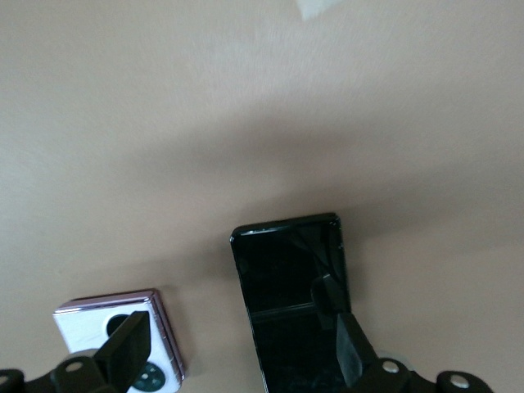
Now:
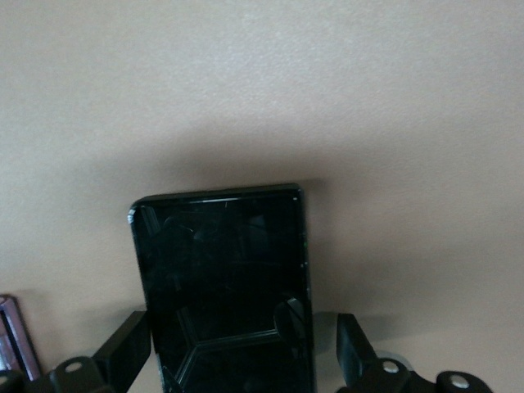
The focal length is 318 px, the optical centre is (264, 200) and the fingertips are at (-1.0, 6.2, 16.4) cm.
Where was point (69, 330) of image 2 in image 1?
[191, 310]
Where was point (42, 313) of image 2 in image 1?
[174, 300]
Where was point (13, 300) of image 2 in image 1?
[157, 292]
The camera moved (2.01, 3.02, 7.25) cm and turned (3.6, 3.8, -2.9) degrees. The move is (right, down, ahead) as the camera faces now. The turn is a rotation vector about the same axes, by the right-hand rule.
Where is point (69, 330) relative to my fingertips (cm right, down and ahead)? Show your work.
Same point in image 1: (191, 310)
Lens distortion: small
Without the rotation = (191, 310) rotated by (-3.6, -3.8, 2.9) degrees = (160, 331)
Disparity in x = 160 - 69 = 91 px
Pixels from centre = 160 - 264 = -104 px
Depth = (focal length * move right - pixels from centre * move ahead) / disparity = (318 * 2.01 - (-104) * 7.25) / 91 = (639.18 - (-754)) / 91 = 1393.18 / 91 = 15.3 cm
Right of the camera = (x - centre x) * depth / focal length = (69 - 264) * 15.3 / 318 = -9.4 cm
Down from the camera = (y - centre y) * depth / focal length = (330 - 200) * 15.3 / 318 = 6.3 cm
From the fingertips = (right, down, depth) - fingertips = (-9.4, 6.3, 15.3) - (-1.0, 6.2, 16.4) = (-8.4, 0.1, -1.1) cm
Between the fingers? no
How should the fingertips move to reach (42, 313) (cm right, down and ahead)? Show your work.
Same point in image 1: (174, 300)
Lens distortion: small
Without the rotation = (174, 300) rotated by (-3.6, -3.8, 2.9) degrees = (143, 319)
Disparity in x = 143 - 42 = 101 px
Pixels from centre = 143 - 264 = -121 px
Depth = (focal length * move right - pixels from centre * move ahead) / disparity = (318 * 2.01 - (-121) * 7.25) / 101 = (639.18 - (-877.25)) / 101 = 1516.43 / 101 = 15.0 cm
Right of the camera = (x - centre x) * depth / focal length = (42 - 264) * 15.0 / 318 = -10.5 cm
Down from the camera = (y - centre y) * depth / focal length = (313 - 200) * 15.0 / 318 = 5.3 cm
From the fingertips = (right, down, depth) - fingertips = (-10.5, 5.3, 15.0) - (-1.0, 6.2, 16.4) = (-9.5, -0.9, -1.4) cm
Between the fingers? no
